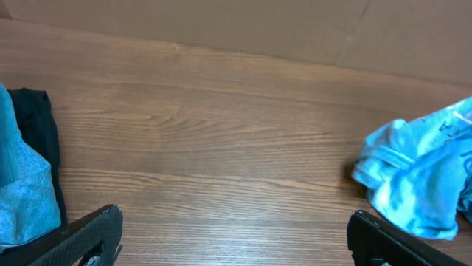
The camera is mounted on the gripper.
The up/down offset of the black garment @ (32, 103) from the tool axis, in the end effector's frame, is 4.4cm down.
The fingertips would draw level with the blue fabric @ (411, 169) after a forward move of 26.3cm.
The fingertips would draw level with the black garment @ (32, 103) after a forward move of 26.6cm.
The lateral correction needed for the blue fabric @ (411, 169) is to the right.
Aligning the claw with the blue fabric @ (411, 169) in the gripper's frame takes 29.6cm right and 15.8cm down.
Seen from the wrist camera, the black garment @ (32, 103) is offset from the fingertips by 30.6cm left.
